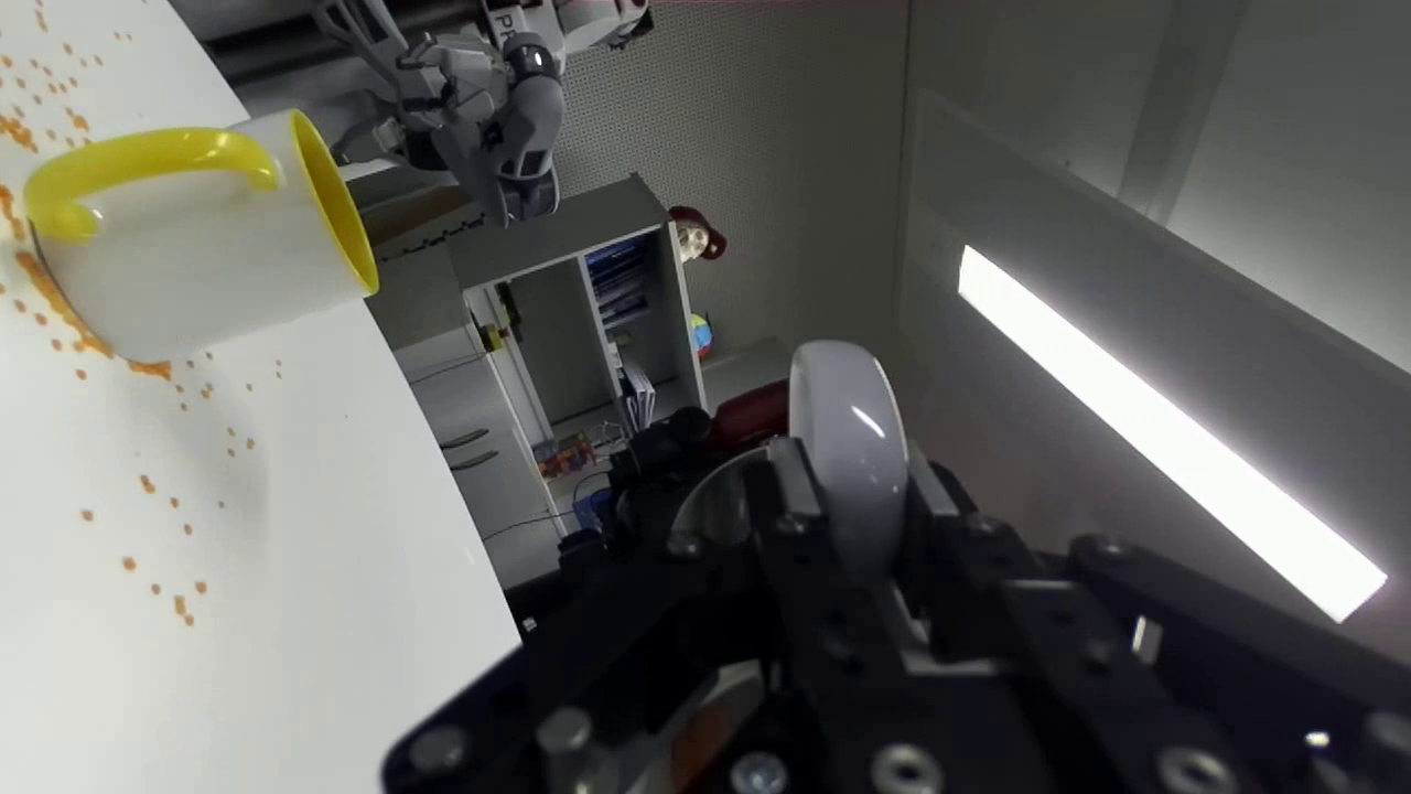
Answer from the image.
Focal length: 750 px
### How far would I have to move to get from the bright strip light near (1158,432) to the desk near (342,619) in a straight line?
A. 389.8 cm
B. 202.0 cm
B

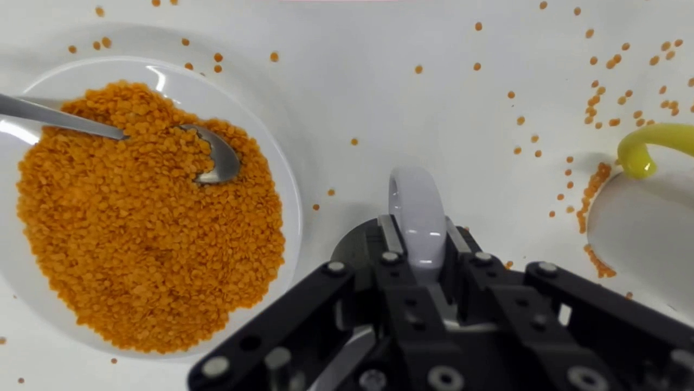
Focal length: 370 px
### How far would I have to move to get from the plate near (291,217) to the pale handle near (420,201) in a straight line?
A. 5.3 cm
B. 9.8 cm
B

